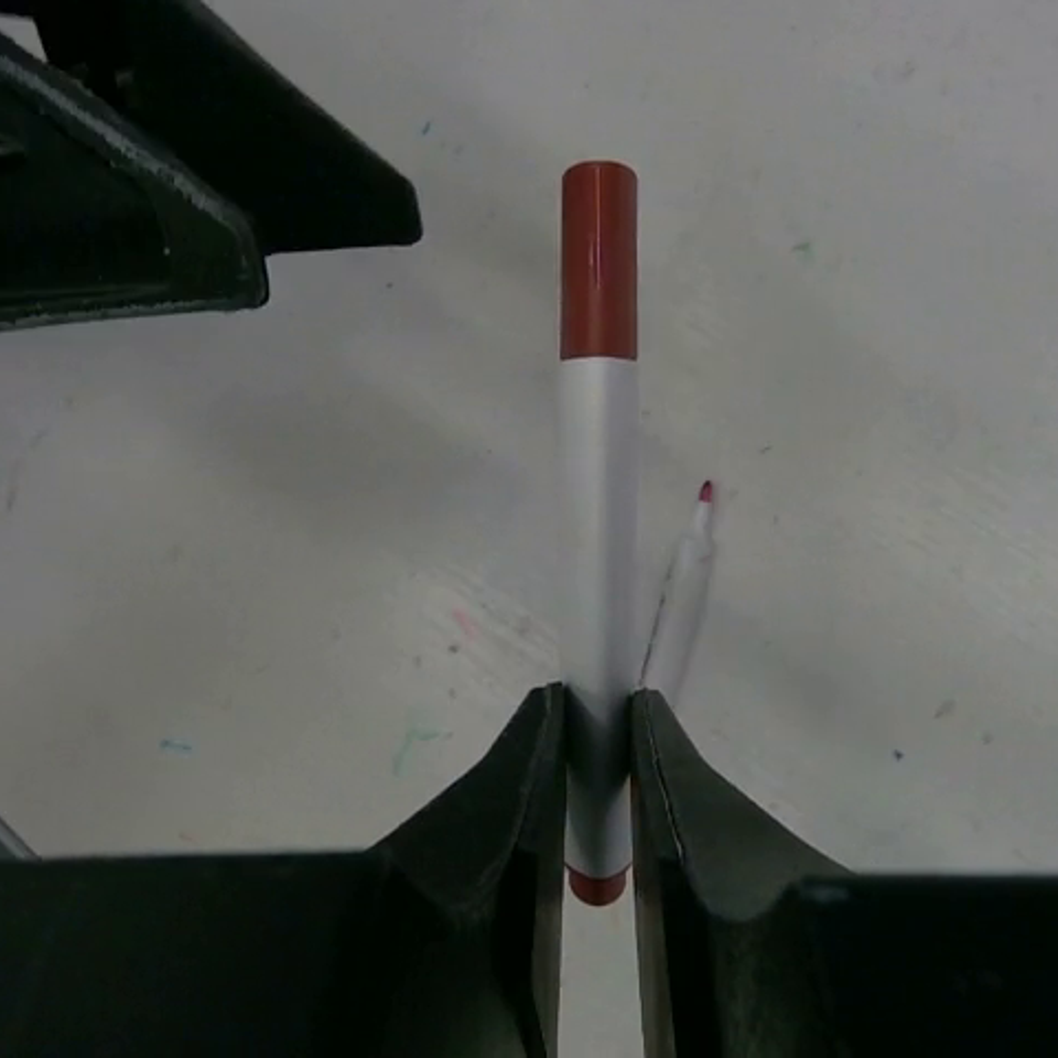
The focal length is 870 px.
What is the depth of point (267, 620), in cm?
34.5
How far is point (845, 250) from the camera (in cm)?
29.0
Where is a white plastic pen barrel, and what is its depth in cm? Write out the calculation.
Position in the image: (596, 265)
Endpoints: (598, 162), (598, 904)
Span in pixels = 904 − 162 = 742 px
Physical span ≈ 12.2 cm
Depth = focal length × physical span ÷ span in pixels = 870 × 12.2 ÷ 742 = 14.3 cm
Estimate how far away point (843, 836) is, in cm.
27.7
